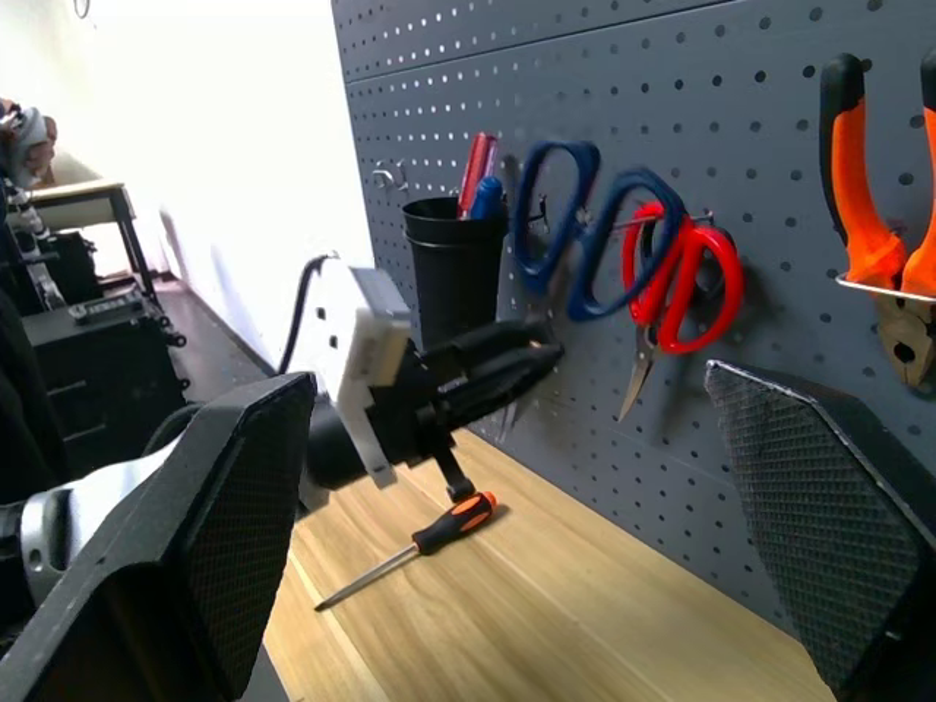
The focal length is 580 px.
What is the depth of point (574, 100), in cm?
39.5
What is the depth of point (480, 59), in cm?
45.6
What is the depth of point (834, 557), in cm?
7.0
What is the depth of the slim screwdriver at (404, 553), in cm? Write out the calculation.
Real span: about 18.2 cm
Opposite edges: (314, 608), (495, 499)
Apparent span = sqrt((495 - 314)^2 + (608 - 499)^2) = 211 px
Depth = focal length * real span / apparent span = 580 * 18.2 / 211 = 50.0 cm
